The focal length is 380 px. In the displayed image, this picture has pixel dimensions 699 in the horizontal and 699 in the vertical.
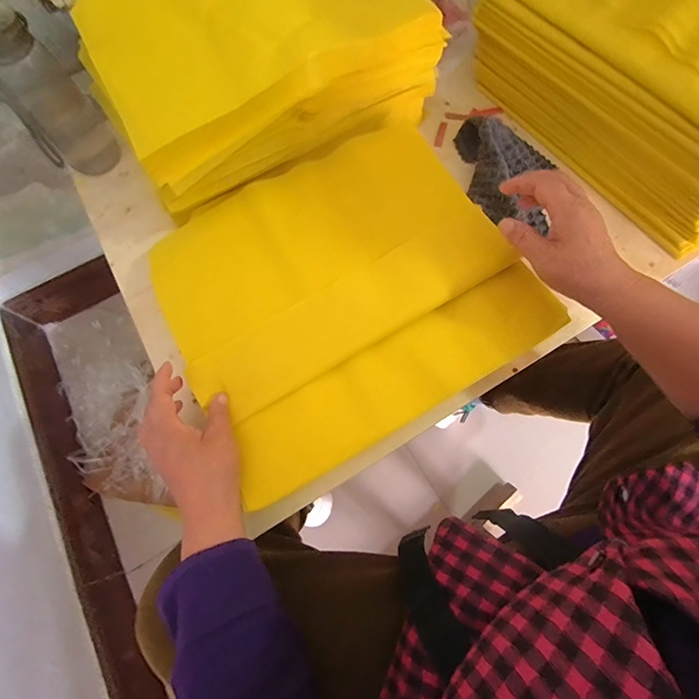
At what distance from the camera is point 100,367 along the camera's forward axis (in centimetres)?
86.3

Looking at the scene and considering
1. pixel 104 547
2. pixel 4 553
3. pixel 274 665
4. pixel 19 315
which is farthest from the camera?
pixel 19 315

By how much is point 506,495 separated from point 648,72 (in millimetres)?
660

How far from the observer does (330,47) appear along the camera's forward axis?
38.4cm

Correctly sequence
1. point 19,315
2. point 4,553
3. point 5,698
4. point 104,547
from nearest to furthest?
point 5,698 < point 4,553 < point 104,547 < point 19,315

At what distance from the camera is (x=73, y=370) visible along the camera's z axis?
0.865m

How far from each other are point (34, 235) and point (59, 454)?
43.7cm

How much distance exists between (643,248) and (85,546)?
971 mm

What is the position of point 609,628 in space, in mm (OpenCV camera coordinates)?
(124, 134, 180)

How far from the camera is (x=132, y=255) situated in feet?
1.577

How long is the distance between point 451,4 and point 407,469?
81.7 cm

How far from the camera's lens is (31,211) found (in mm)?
715

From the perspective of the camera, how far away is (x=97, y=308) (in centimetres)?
92.3

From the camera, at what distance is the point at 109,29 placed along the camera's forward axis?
413 millimetres

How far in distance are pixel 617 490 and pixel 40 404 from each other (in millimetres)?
973

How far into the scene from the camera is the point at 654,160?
0.396 metres

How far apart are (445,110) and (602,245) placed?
14.21 inches

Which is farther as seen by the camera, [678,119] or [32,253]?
[32,253]

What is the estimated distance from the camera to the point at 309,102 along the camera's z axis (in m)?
0.419

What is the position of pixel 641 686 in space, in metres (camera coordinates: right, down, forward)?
(0.122, 0.141, 0.157)

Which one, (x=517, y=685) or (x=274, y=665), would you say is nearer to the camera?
(x=517, y=685)

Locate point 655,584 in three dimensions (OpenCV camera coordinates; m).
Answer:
(0.153, 0.117, 0.188)

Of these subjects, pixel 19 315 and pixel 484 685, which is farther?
pixel 19 315
